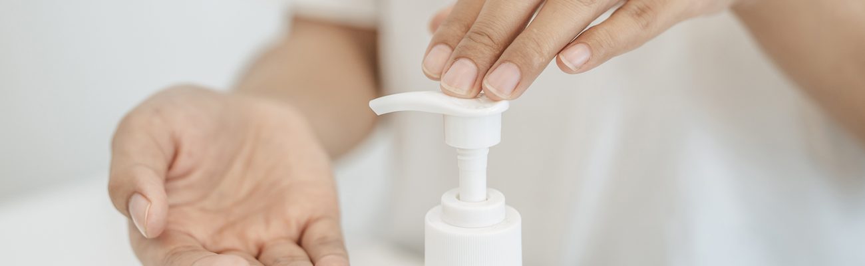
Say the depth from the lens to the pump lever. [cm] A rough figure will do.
42

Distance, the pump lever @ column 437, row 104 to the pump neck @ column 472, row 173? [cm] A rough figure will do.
3

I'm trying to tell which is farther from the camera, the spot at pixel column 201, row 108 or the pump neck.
spot at pixel column 201, row 108

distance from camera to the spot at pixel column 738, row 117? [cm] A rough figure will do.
58

